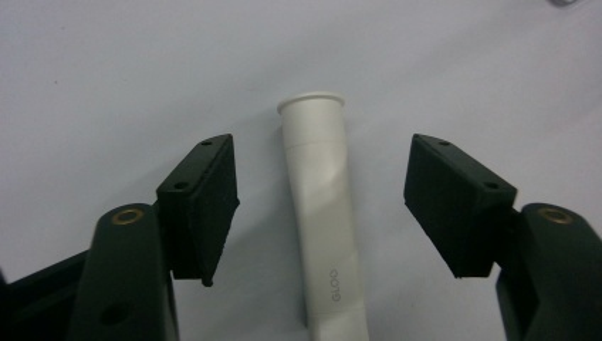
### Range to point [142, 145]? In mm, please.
132 millimeters.

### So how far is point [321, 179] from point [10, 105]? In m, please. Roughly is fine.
0.14 meters.

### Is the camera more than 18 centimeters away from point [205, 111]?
No.

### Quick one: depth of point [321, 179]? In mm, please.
112 millimeters.

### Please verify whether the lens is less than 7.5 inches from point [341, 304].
Yes.

